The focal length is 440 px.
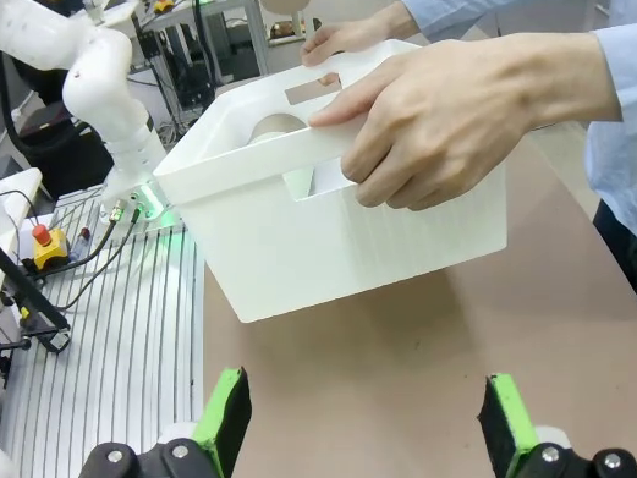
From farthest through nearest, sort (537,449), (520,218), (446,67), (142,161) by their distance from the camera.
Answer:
(142,161) → (520,218) → (446,67) → (537,449)

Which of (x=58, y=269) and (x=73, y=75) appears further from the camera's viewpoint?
(x=58, y=269)

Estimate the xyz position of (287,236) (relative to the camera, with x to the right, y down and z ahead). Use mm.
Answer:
(-26, -2, 370)

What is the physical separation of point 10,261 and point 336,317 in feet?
1.605

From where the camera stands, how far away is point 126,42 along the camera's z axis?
28.52 inches

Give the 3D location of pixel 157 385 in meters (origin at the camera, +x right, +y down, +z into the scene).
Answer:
(-0.277, 0.249, 0.684)

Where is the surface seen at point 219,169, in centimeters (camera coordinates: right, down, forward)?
(-7.6, -5.3, 32.5)

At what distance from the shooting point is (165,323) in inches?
30.00

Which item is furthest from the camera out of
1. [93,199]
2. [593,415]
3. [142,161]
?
[93,199]

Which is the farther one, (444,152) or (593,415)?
(593,415)

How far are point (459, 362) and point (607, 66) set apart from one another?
382 mm

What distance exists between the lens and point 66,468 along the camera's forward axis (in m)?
0.582

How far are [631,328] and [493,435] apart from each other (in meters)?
0.516

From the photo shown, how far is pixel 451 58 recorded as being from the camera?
0.237m

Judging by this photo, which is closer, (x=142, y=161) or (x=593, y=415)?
(x=593, y=415)

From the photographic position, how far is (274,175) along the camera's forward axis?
1.080 feet

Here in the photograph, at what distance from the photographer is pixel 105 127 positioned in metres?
0.749

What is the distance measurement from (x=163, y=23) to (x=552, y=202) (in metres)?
2.193

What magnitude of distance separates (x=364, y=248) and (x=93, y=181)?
7.525 ft

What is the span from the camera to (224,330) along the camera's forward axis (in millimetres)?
582

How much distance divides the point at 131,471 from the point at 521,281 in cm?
56.7

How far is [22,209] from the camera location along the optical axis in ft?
2.967

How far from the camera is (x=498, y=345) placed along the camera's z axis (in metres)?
0.498
